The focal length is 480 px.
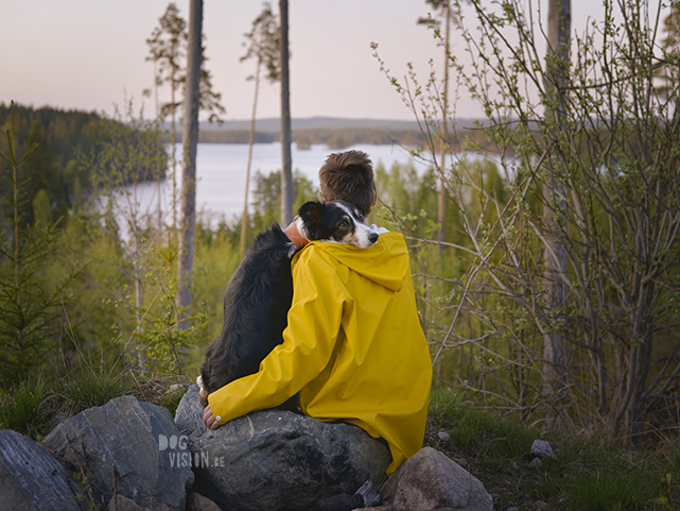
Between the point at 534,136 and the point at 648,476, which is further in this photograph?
the point at 534,136

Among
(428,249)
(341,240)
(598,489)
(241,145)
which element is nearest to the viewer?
(341,240)

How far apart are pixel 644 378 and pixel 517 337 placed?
3.84ft

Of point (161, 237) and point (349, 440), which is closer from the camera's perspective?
point (349, 440)

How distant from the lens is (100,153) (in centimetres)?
1104

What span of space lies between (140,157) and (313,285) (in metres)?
9.84

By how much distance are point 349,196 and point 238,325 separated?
84 cm

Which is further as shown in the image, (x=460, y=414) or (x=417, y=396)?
(x=460, y=414)

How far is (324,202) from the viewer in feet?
7.99

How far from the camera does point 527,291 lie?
15.1ft

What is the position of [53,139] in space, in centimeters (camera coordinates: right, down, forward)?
(-1546, -624, 2604)

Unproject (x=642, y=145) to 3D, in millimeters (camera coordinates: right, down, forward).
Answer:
(2577, -941, 4074)

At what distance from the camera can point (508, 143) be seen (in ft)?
14.2

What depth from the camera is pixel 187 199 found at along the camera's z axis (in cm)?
1009

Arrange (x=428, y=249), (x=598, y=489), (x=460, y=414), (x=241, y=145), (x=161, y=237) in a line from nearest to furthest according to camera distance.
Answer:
(x=598, y=489)
(x=460, y=414)
(x=428, y=249)
(x=161, y=237)
(x=241, y=145)

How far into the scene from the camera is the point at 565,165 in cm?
398

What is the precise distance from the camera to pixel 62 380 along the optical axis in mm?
3600

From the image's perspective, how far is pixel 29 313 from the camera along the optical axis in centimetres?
477

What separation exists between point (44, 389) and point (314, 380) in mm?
2276

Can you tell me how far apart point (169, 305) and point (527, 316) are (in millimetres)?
3163

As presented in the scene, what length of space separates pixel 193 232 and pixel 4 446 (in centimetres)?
835

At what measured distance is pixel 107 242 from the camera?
15.8m

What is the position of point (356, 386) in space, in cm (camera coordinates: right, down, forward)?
(8, 62, 229)
